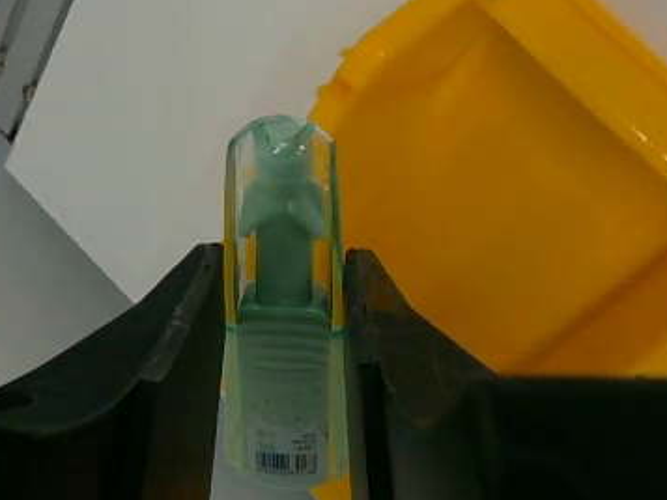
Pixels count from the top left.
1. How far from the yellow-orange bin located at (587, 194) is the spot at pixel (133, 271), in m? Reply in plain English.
I get 0.238 m.
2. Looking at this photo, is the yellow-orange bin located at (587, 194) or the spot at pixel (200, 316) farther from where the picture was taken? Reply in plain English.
The more distant is the yellow-orange bin located at (587, 194).
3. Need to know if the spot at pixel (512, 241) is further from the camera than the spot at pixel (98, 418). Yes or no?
yes
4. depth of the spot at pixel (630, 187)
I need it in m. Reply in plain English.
Looks like 0.251 m.
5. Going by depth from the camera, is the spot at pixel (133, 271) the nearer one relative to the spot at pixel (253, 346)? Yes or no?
no
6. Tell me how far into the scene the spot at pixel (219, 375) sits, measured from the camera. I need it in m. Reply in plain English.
Around 0.131 m.
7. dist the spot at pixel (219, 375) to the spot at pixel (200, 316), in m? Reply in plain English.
My estimate is 0.024 m.
